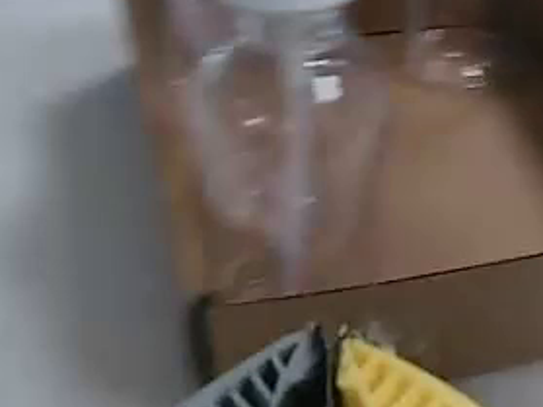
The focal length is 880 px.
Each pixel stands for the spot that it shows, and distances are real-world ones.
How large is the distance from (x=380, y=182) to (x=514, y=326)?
0.093 m

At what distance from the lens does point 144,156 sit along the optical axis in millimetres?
321

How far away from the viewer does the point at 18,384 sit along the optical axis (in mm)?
257

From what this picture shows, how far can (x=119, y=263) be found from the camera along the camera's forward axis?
28.3 centimetres

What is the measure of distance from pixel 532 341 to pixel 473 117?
119 millimetres

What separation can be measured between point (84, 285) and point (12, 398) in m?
0.039

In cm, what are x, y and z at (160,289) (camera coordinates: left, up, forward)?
(3.3, -2.6, 27.6)

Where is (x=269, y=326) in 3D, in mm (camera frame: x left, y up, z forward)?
(0, -31, 224)

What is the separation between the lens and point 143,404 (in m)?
0.249

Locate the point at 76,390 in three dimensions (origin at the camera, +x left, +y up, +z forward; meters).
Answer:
(0.053, -0.051, 0.254)

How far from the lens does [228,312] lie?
22.1 cm

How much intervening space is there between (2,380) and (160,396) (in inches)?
1.74

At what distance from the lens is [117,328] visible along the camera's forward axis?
266 millimetres

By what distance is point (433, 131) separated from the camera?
33.5 cm

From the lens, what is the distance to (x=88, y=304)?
0.273m

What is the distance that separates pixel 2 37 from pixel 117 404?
0.187 meters

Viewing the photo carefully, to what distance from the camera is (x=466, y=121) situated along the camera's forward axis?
13.33 inches
